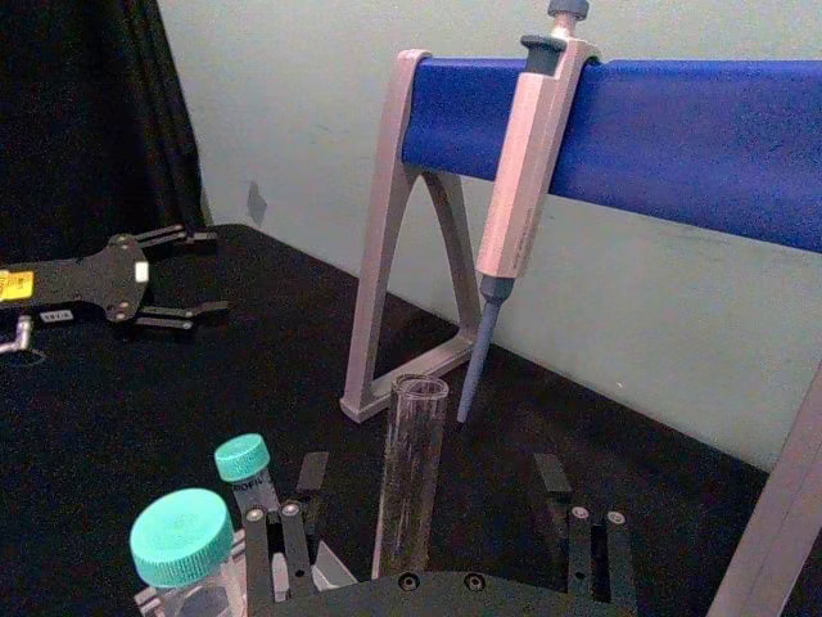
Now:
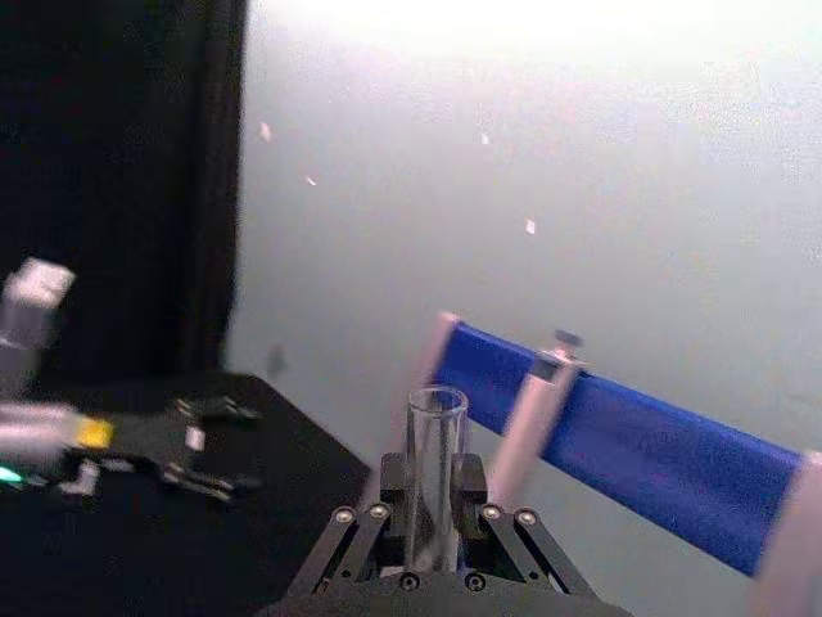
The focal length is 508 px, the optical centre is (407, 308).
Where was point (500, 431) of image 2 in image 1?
[493, 176]
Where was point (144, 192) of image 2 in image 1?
[45, 35]
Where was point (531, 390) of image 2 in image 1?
[526, 95]
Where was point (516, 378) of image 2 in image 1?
[505, 102]
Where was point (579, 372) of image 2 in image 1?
[588, 56]
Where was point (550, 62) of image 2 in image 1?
out of view
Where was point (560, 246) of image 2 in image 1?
out of view
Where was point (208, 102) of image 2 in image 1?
out of view
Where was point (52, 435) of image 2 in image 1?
out of view
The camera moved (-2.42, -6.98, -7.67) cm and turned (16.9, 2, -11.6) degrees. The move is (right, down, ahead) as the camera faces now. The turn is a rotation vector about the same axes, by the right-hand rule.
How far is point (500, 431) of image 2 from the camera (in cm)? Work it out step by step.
In image 1: (493, 176)
Lens distortion: small
Corrected for the turn = (493, 176) rotated by (-16.9, -2, 11.6) degrees = (482, 345)
Shift in y = 345 - 431 = -86 px
Pixels from centre = 345 - 308 = 37 px
Depth = (focal length * move down - pixels from centre * move ahead) / shift = (508 * (-6.98) - 37 * (-7.67)) / (-86) = (-3545.84 - (-283.79)) / (-86) = -3262.05 / (-86) = 37.9 cm
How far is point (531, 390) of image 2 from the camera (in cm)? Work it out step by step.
In image 1: (526, 95)
Lens distortion: small
Corrected for the turn = (526, 95) rotated by (-16.9, -2, 11.6) degrees = (523, 280)
Shift in y = 280 - 390 = -110 px
Pixels from centre = 280 - 308 = -28 px
Depth = (focal length * move down - pixels from centre * move ahead) / shift = (508 * (-6.98) - (-28) * (-7.67)) / (-110) = (-3545.84 - 214.76) / (-110) = -3760.6 / (-110) = 34.2 cm
